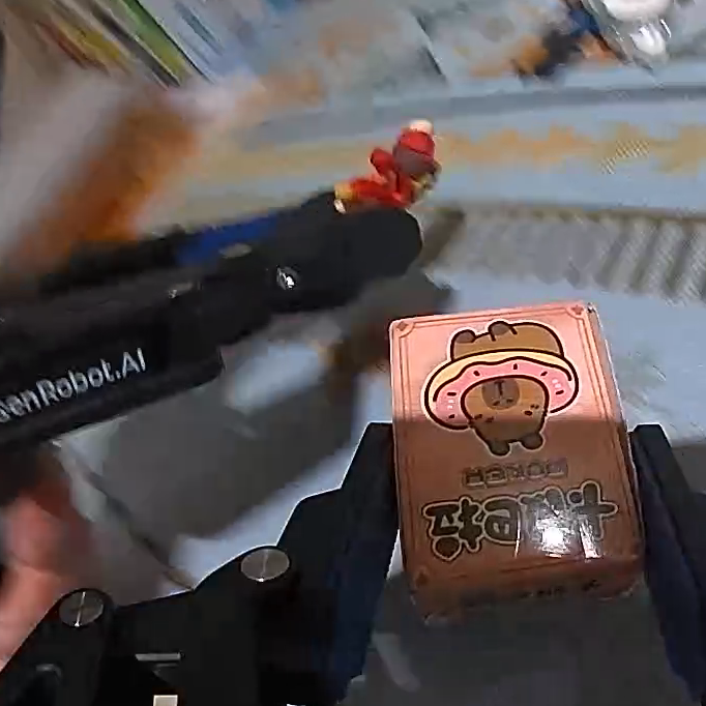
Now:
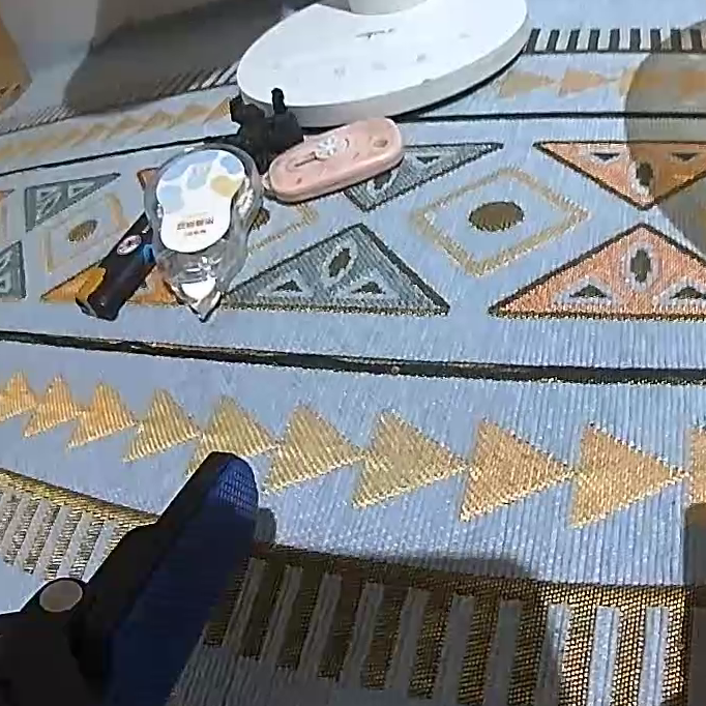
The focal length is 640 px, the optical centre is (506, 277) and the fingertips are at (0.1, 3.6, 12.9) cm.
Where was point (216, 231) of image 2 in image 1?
out of view
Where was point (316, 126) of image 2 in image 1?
out of view
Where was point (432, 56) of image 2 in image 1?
out of view
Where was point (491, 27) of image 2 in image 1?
out of view
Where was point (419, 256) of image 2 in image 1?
out of view
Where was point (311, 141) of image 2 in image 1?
out of view
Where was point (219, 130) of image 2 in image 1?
out of view
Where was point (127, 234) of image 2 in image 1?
[550, 18]
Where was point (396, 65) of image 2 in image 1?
out of view
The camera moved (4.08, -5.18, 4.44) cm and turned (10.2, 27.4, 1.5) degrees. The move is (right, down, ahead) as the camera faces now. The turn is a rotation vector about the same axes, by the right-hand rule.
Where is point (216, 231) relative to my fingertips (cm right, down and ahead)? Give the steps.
Same point in image 1: out of view, so can't triangulate
Depth: about 20.7 cm
Right of the camera: about -10.2 cm
Down from the camera: about -1.6 cm
Offset = (right, down, depth) - fingertips = (-10.2, -1.6, 20.7) - (0.1, 3.6, 12.9) = (-10.3, -5.2, 7.8) cm
Between the fingers? no
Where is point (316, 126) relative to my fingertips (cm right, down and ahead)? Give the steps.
Same point in image 1: out of view, so can't triangulate
Depth: about 26.8 cm
Right of the camera: about -8.4 cm
Down from the camera: about -6.6 cm
Offset = (right, down, depth) - fingertips = (-8.4, -6.6, 26.8) - (0.1, 3.6, 12.9) = (-8.5, -10.2, 13.9) cm
Between the fingers? no
